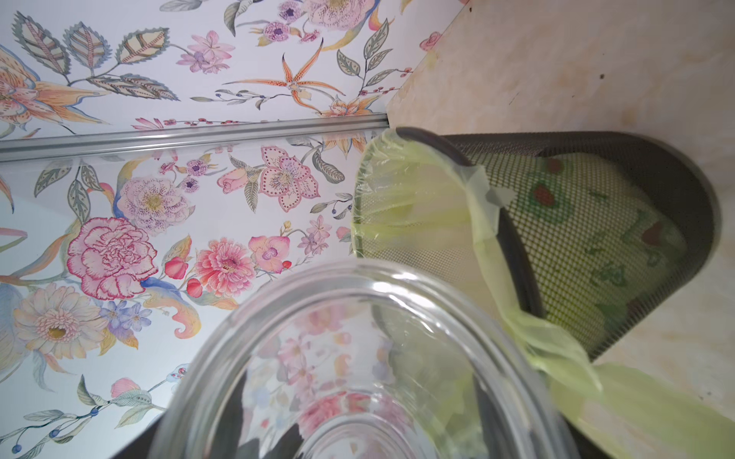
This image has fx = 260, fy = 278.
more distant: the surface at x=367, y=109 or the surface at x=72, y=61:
the surface at x=367, y=109
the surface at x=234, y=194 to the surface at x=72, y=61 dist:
0.323 m
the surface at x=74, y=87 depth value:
0.405 m
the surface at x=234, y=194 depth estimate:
0.629 m
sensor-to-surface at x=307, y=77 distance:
0.510 m
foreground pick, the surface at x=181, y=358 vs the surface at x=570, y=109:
the surface at x=570, y=109
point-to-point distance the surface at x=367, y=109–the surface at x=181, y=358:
0.706 m
